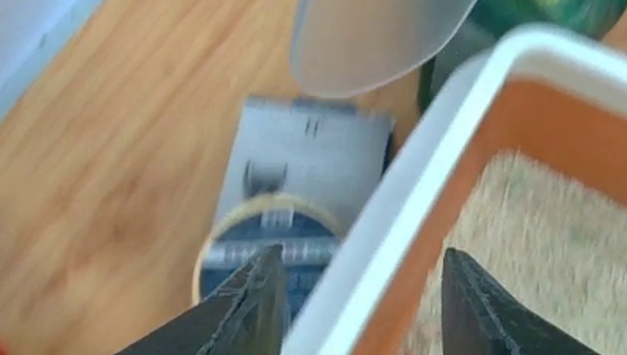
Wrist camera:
The surface at 302,297 and the surface at 426,101 sit about 18.4 cm from each other.
The surface at 77,58 appears at a camera distance of 59.8 cm.
In camera coordinates, the surface at 128,129 has a depth of 56.4 cm.
From the viewpoint of this photo, the surface at 426,101 is 50.4 cm away.
From the lens, the surface at 492,195 is about 47.0 cm away.
